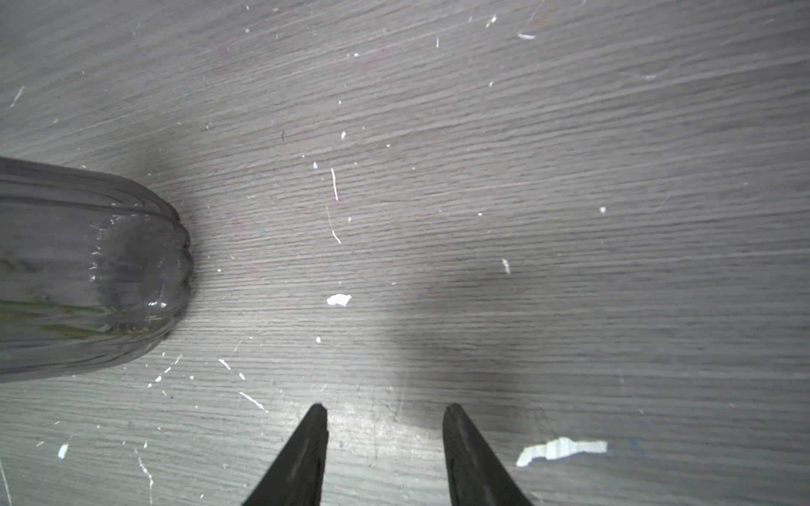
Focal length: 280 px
Operator: How far apart sideways are the gripper tips and the dark vase @ x=97, y=264, and in what direction? (in centimeters) Roughly is fine. Tell me briefly.
Robot: Estimate: 14 cm to the left.
Operator: Determine the axial distance between the fingertips and the dark vase @ x=97, y=264. (in centimeters) Roughly is fine. Tell me briefly.
Robot: Still 6 cm.
